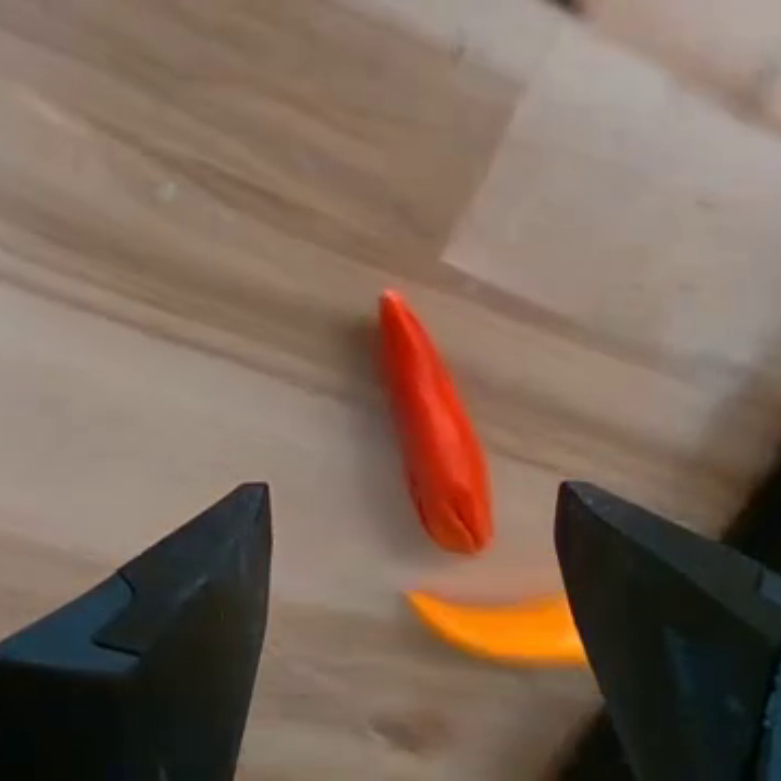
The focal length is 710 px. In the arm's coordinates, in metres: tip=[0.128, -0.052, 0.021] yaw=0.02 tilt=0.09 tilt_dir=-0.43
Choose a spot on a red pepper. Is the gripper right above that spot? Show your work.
Red pepper: pixel (430, 452)
Going straight down, the gripper lands at: (403, 417)
Error right in the picture ~ 0.006 m
Error up in the picture ~ -0.007 m
Picture right, in the arm's axes = (cos(yaw), sin(yaw)) = (cos(0.02), sin(0.02)) = (1.000, 0.020)
Picture up, in the arm's axes = (-sin(yaw), cos(yaw)) = (-0.020, 1.000)
Move = error right * picture right + error up * picture up = 0.006 * (1.000, 0.020) + (-0.007) * (-0.020, 1.000) = (0.006, -0.007) m
Goal = tip + move = (0.128, -0.052) + (0.006, -0.007) = (0.134, -0.059) m
Distance to move = sqrt(0.006**2 + (-0.007)**2) = 0.009 m
Lined up (within 0.02 m)? 0.009 < 0.02, so yes
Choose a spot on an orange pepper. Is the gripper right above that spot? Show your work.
Orange pepper: pixel (500, 630)
Going straight down, the gripper lands at: (403, 417)
Error right in the picture ~ 0.024 m
Error up in the picture ~ -0.054 m
Picture right, in the arm's axes = (cos(yaw), sin(yaw)) = (cos(0.02), sin(0.02)) = (1.000, 0.020)
Picture up, in the arm's axes = (-sin(yaw), cos(yaw)) = (-0.020, 1.000)
Move = error right * picture right + error up * picture up = 0.024 * (1.000, 0.020) + (-0.054) * (-0.020, 1.000) = (0.025, -0.054) m
Goal = tip + move = (0.128, -0.052) + (0.025, -0.054) = (0.153, -0.106) m
Distance to move = sqrt(0.025**2 + (-0.054)**2) = 0.060 m
Lined up (within 0.02 m)? 0.060 >= 0.02, so no
